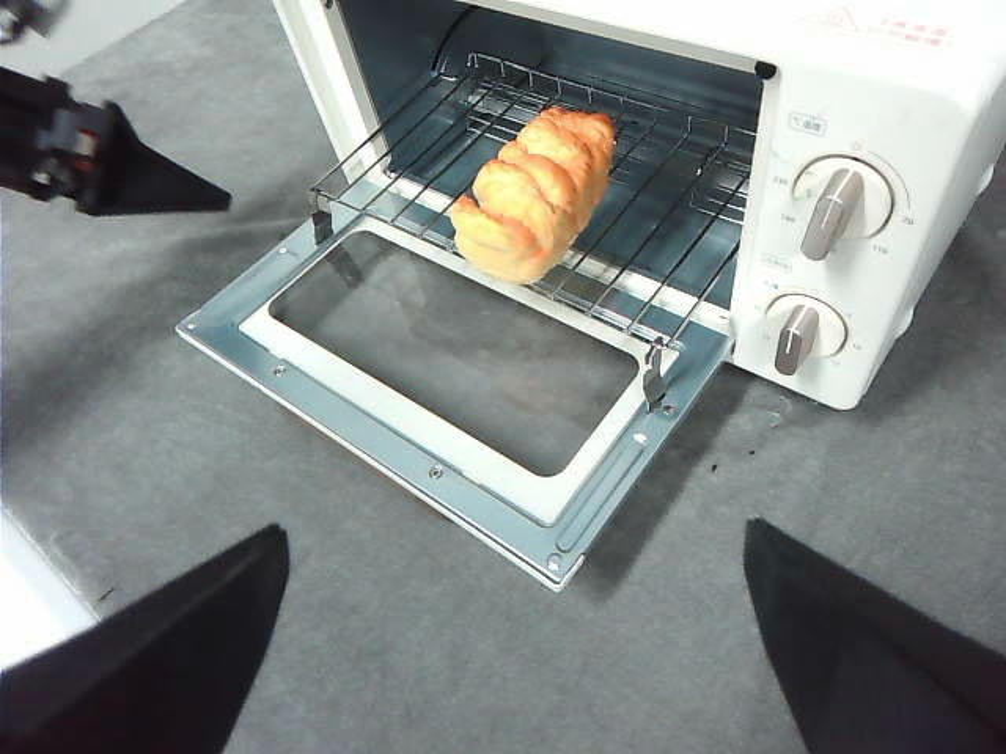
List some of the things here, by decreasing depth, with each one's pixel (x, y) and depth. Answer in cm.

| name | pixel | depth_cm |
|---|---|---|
| golden brown bread | [543, 186] | 35.2 |
| white toaster oven | [789, 179] | 27.8 |

